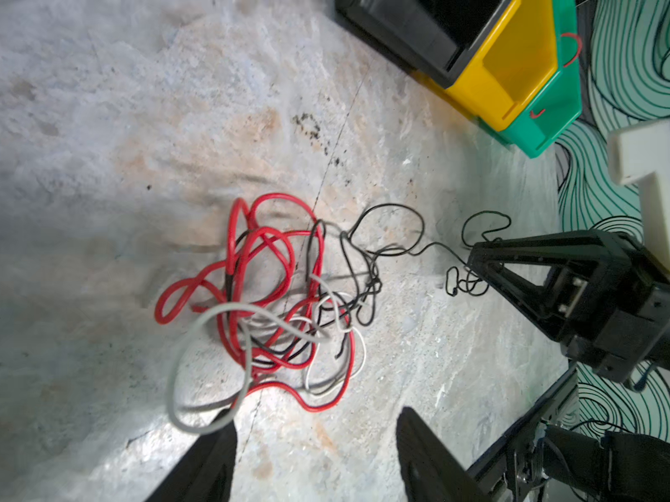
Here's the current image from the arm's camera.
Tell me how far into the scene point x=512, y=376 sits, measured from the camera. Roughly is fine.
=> 40 cm
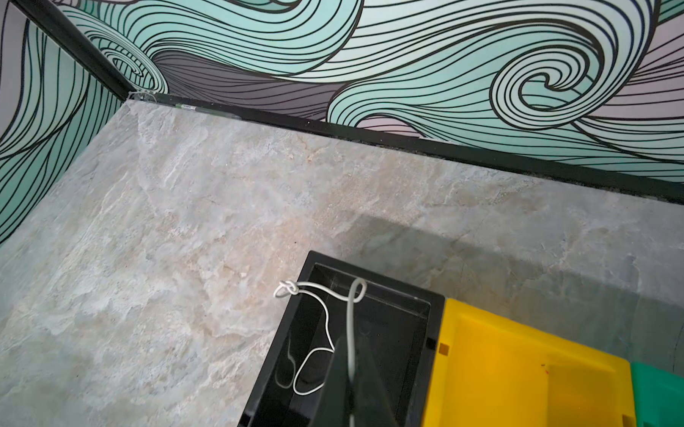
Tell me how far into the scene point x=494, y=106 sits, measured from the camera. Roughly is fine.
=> 30 cm
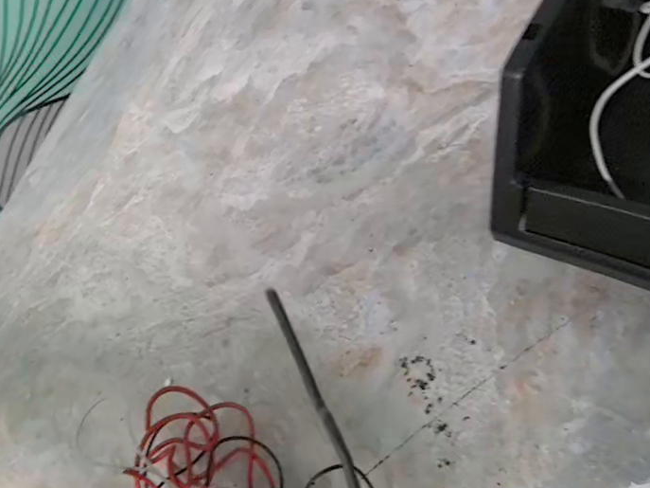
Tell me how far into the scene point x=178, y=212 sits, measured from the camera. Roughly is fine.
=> 46 cm
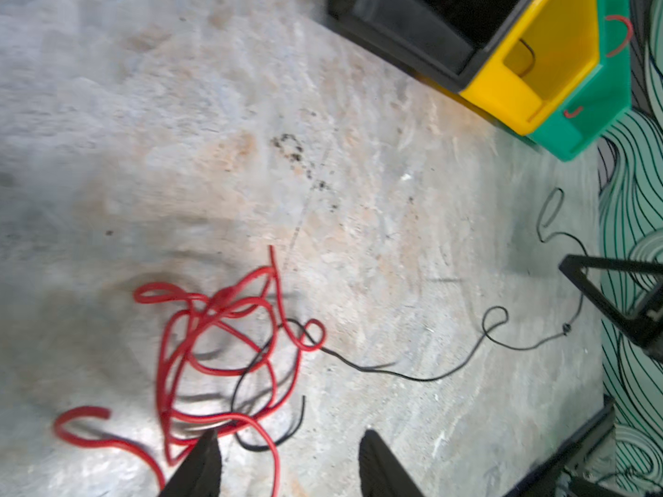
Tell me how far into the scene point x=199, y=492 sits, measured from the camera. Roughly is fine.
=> 6 cm
